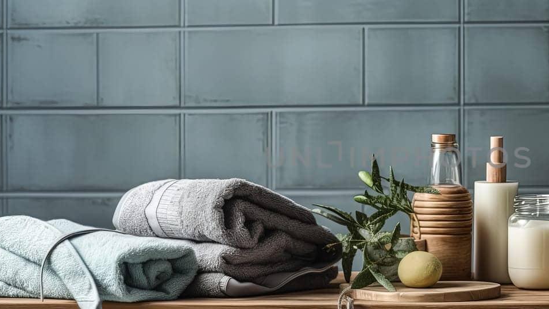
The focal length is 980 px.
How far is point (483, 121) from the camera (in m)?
1.782
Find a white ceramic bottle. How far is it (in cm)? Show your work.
Position in the image: (493, 217)
Edges: (489, 279), (498, 136)
Apparent size = √((498 − 489)² + (279 − 136)²) = 143 px
Actual size ≈ 19.7 cm
Depth = focal length × actual size ÷ apparent size = 980 × 19.7 ÷ 143 = 135.0 cm
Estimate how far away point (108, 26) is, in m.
1.796
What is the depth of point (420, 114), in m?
1.786
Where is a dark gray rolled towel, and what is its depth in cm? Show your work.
Position in the image: (234, 234)
Edges: (120, 200), (333, 265)
Apparent size = √((333 − 120)² + (265 − 200)²) = 223 px
Actual size ≈ 28.9 cm
Depth = focal length × actual size ÷ apparent size = 980 × 28.9 ÷ 223 = 127.0 cm
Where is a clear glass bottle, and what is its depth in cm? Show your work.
Position in the image: (538, 242)
Edges: (537, 289), (538, 194)
Apparent size = √((538 − 537)² + (289 − 194)²) = 95 px
Actual size ≈ 12.4 cm
Depth = focal length × actual size ÷ apparent size = 980 × 12.4 ÷ 95 = 127.9 cm
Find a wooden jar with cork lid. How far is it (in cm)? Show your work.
Position in the image: (445, 212)
Edges: (440, 134), (451, 279)
Apparent size = √((451 − 440)² + (279 − 134)²) = 145 px
Actual size ≈ 19.8 cm
Depth = focal length × actual size ÷ apparent size = 980 × 19.8 ÷ 145 = 133.8 cm
